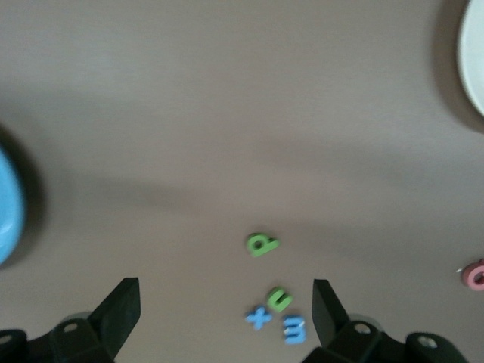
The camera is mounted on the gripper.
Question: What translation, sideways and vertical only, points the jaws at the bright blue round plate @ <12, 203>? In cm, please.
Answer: Left 23.5 cm, up 2.9 cm

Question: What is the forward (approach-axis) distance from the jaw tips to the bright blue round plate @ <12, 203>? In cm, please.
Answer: 14.5 cm

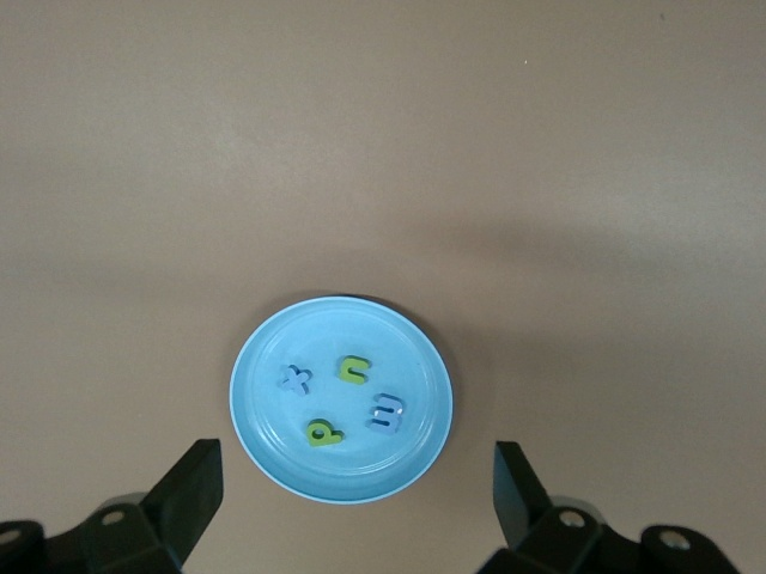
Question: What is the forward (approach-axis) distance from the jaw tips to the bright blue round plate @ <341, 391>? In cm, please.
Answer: 26.6 cm

